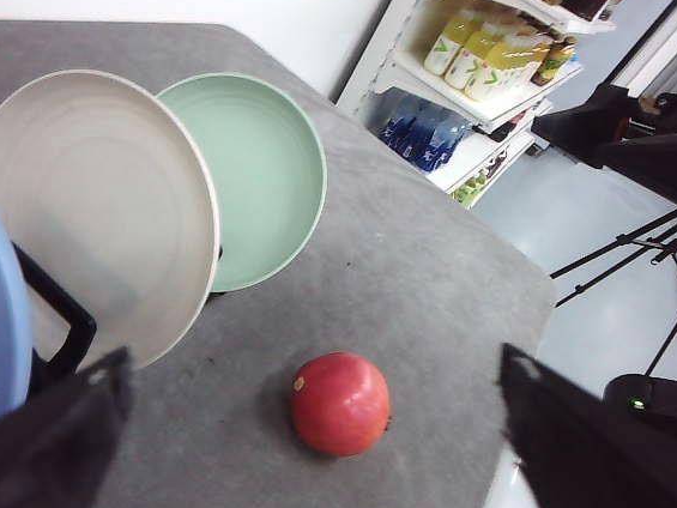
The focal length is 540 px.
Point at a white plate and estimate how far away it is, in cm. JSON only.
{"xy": [94, 177], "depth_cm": 39.4}
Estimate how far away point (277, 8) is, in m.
1.203
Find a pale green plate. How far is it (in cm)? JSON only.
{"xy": [257, 139], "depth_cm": 52.0}
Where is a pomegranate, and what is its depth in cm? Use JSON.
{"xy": [339, 400], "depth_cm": 42.3}
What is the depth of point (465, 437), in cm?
54.1
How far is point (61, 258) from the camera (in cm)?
40.6
